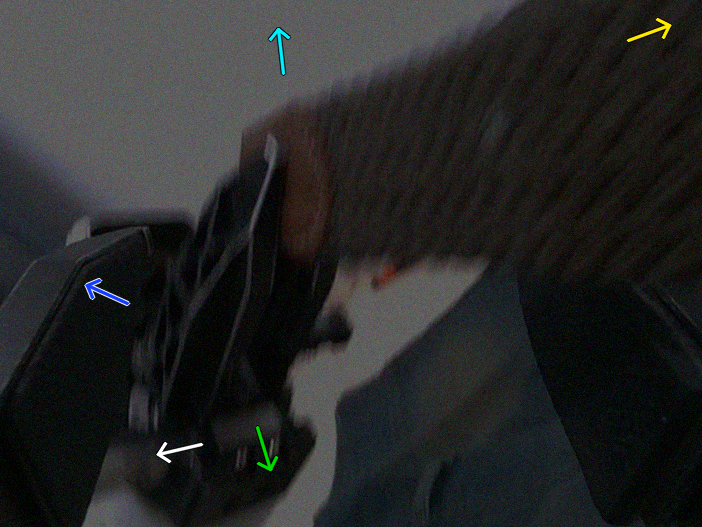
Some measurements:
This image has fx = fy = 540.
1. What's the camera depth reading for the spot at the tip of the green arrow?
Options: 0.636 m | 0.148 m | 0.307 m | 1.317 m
0.148 m
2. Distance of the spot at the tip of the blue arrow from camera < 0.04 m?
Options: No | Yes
No
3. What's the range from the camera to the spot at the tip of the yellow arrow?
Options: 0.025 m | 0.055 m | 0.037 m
0.055 m
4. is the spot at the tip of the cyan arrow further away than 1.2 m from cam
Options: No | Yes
No
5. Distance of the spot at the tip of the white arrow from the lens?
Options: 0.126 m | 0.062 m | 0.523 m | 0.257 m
0.126 m
